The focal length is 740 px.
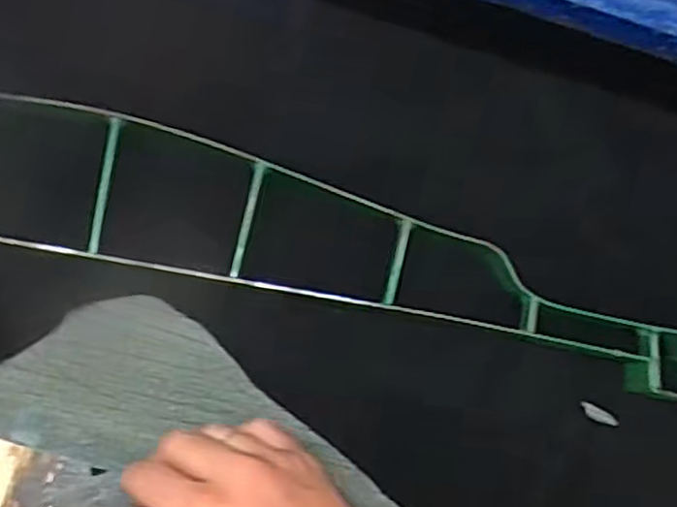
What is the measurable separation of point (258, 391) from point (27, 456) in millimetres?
156

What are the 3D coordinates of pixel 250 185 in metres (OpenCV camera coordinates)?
(-0.055, -0.042, 0.466)

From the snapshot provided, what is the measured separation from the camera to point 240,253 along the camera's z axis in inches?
18.08

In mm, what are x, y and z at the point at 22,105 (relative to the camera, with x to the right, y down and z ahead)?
(-194, -91, 450)

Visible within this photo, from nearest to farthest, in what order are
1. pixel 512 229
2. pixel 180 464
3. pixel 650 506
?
pixel 180 464 < pixel 650 506 < pixel 512 229

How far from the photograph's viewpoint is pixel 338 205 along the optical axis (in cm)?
71.2

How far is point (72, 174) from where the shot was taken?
44.9 centimetres

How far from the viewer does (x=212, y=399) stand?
472 mm

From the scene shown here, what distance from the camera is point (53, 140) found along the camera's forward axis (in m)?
0.45

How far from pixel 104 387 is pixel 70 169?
5.45 inches

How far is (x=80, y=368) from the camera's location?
0.46 meters

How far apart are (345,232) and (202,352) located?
0.28 m

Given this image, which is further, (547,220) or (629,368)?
(547,220)

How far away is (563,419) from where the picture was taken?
512 mm

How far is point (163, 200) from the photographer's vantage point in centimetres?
45.9

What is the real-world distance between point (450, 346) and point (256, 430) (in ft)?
0.49

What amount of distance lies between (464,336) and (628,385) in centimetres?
12.1

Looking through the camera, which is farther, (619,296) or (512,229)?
(512,229)

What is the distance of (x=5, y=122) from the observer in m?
0.45

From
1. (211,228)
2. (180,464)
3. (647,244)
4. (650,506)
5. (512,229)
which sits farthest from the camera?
(512,229)

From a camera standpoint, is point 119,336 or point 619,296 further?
point 619,296

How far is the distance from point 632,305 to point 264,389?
0.977ft

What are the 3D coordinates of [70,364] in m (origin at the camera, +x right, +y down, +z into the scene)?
(-0.170, 0.071, 0.457)
